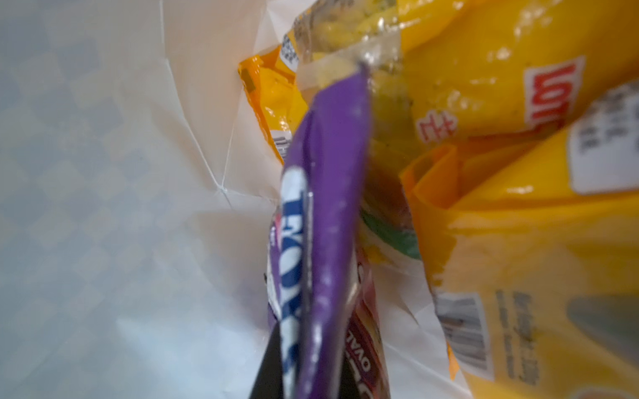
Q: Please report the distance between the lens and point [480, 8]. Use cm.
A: 6.2 centimetres
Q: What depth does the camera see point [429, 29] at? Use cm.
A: 6.8 centimetres
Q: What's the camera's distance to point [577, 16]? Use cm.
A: 5.4 centimetres
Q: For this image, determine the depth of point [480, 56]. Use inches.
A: 2.5 inches
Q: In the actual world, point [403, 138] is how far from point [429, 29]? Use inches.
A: 1.1 inches
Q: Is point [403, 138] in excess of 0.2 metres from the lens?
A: No
